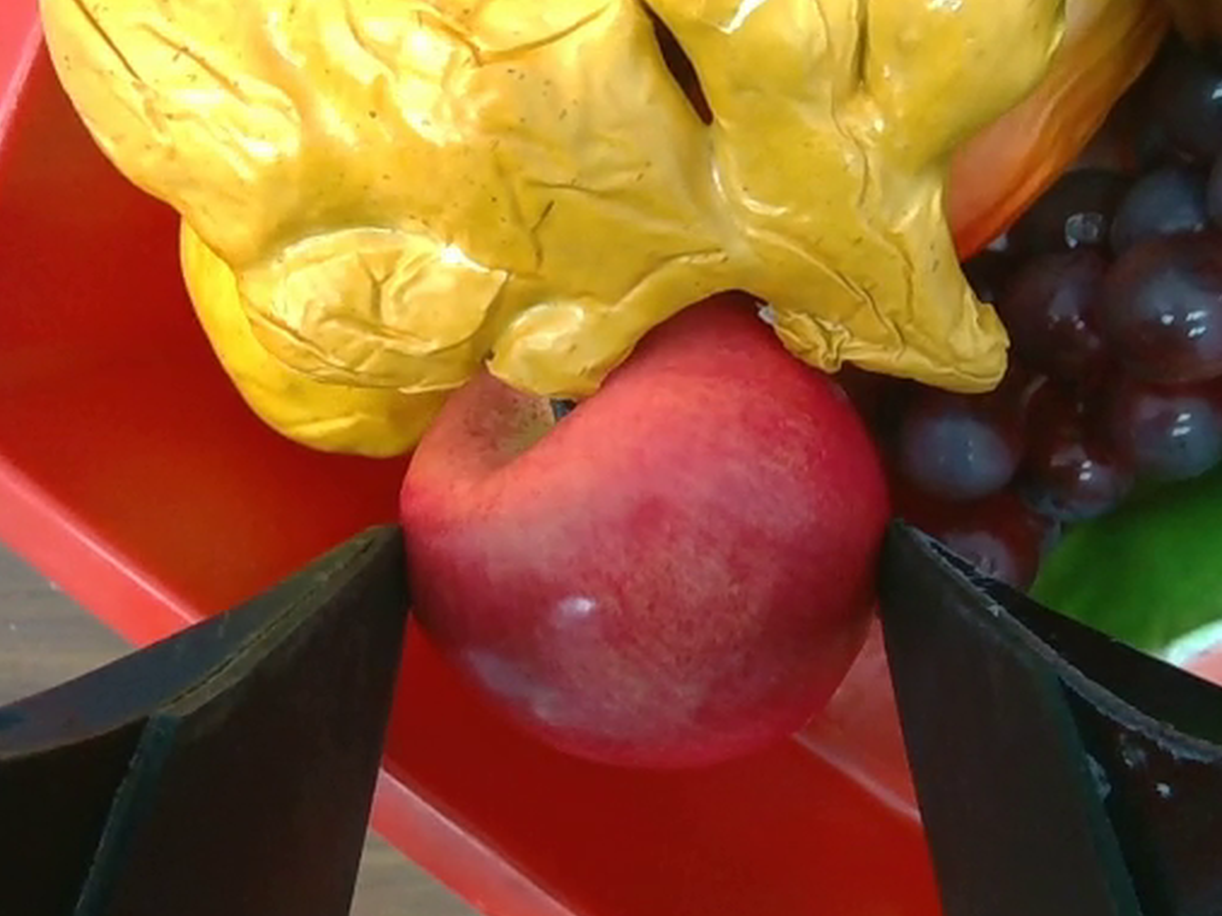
What distance is the red rectangular plastic tray at [42, 379] from the camera at?
[A] 11.0 inches [B] 19.1 inches [C] 6.4 inches
C
In this image, is the red apple at [642, 572] narrower than 1.9 inches?
[A] Yes [B] No
B
What is the distance between the red apple at [642, 572] and the red rectangular plastic tray at [42, 379], measured point to point?
[A] 4.6 inches [B] 8.6 inches [C] 1.3 inches [D] 2.4 inches
A
What's the depth to the red apple at [642, 572]?
[A] 8.5 inches [B] 4.6 inches [C] 2.5 inches [D] 1.4 inches
B
